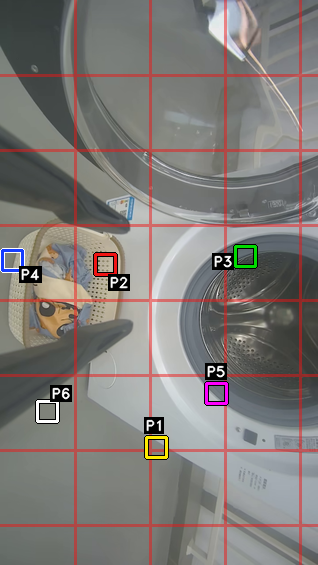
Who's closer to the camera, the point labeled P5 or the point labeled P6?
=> The point labeled P5
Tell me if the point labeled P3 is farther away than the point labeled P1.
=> No
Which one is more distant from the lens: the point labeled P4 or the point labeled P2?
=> The point labeled P2
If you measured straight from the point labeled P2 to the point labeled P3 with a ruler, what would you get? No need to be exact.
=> 33 cm
